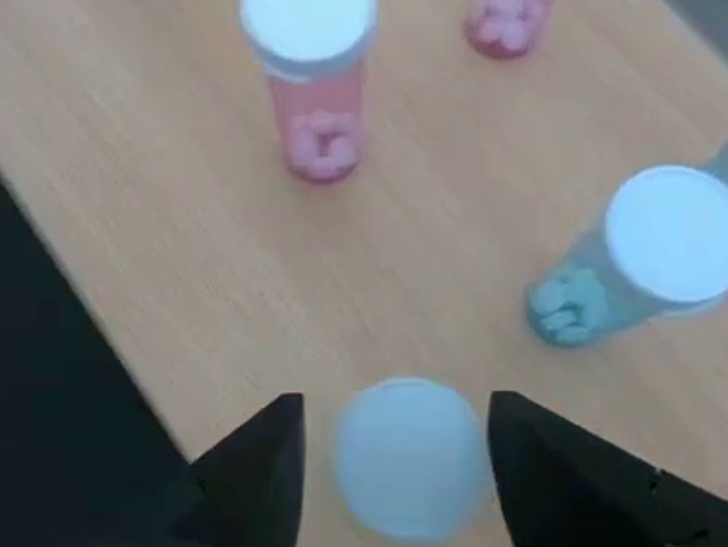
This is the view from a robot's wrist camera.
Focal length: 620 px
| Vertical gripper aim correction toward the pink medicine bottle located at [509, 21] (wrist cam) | Up. |
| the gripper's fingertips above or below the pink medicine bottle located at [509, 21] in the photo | Below. |
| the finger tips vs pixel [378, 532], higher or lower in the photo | Higher. |
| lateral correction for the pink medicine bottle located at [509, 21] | Right 3.9 centimetres. |
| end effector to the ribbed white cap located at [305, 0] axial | 3.8 centimetres. |
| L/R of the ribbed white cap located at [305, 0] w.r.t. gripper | Left. |
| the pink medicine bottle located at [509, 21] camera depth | 17.7 centimetres. |
